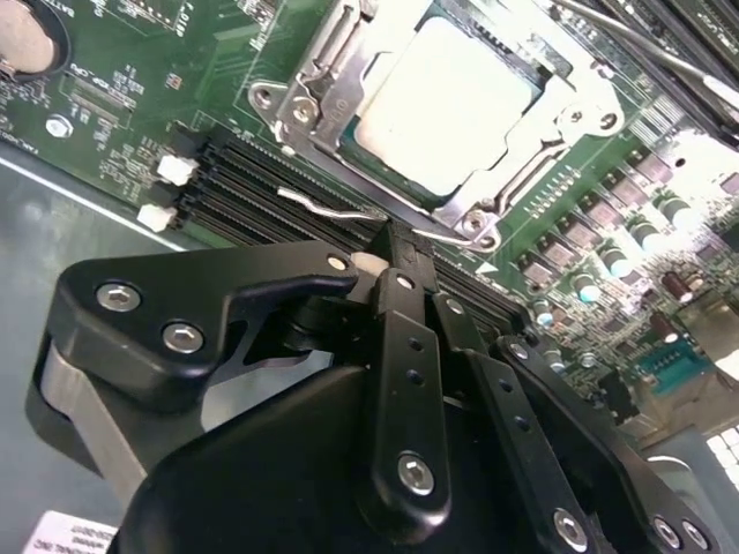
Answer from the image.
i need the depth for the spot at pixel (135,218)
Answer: The spot at pixel (135,218) lies at roughly 6.6 inches from the camera.
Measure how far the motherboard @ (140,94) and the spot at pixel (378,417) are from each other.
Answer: The actual distance between the motherboard @ (140,94) and the spot at pixel (378,417) is close to 5.2 inches.
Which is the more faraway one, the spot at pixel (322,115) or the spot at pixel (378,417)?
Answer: Of the spot at pixel (322,115) and the spot at pixel (378,417), the camera is farther from the spot at pixel (322,115).
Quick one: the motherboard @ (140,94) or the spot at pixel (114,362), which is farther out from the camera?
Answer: Of the spot at pixel (114,362) and the motherboard @ (140,94), the more remote from the camera is the motherboard @ (140,94).
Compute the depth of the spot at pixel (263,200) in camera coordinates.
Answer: In camera coordinates, the spot at pixel (263,200) has a depth of 6.4 inches.
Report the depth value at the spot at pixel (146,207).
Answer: From the viewpoint of this photo, the spot at pixel (146,207) is 5.9 inches away.
